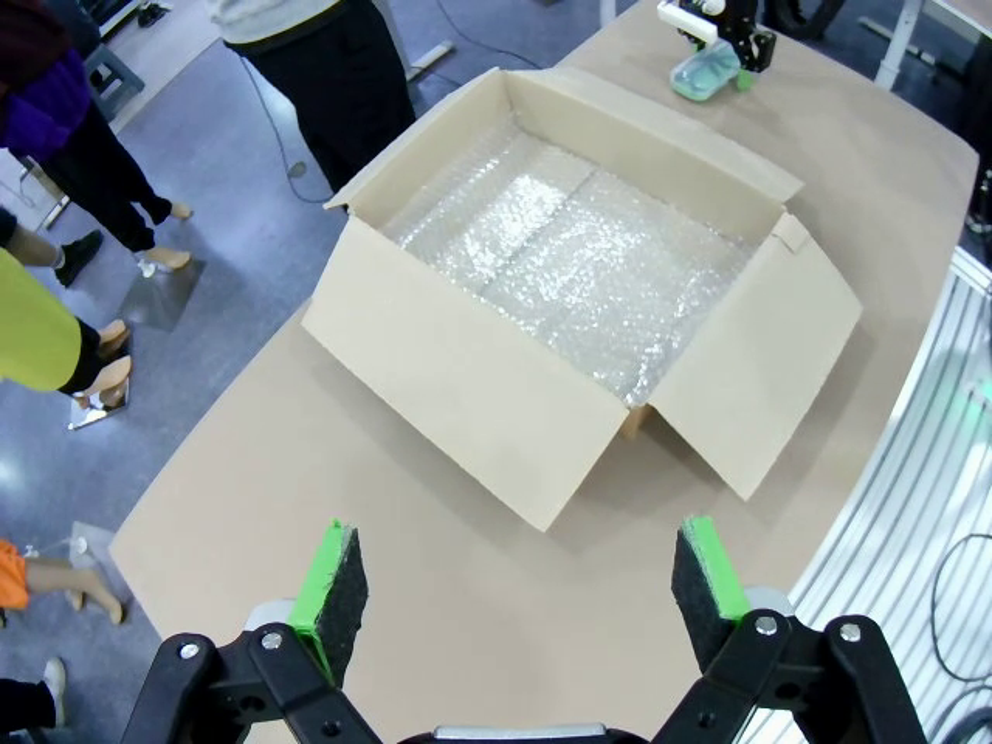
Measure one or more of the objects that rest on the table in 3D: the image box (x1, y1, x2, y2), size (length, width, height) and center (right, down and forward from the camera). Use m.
1. open cardboard box: [304, 70, 860, 530], [0.489, 0.449, 0.099], [0.091, -0.103, 0.534] m

